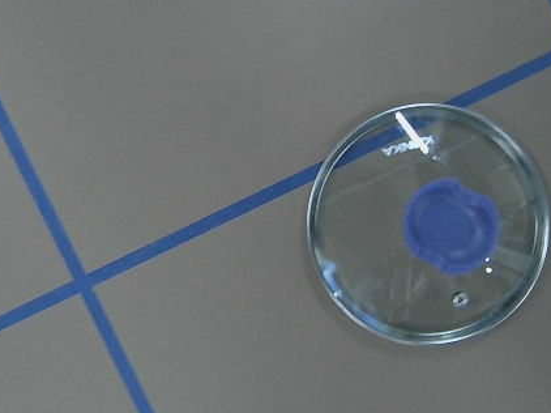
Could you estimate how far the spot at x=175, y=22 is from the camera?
about 435 mm
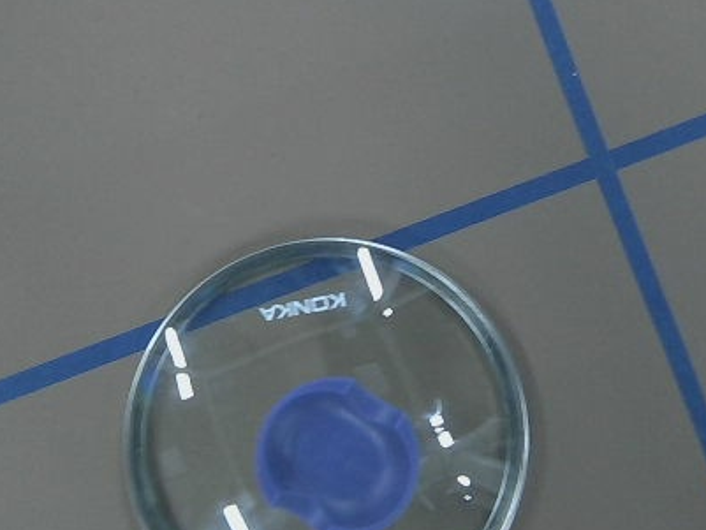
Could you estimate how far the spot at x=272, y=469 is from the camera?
about 309 mm
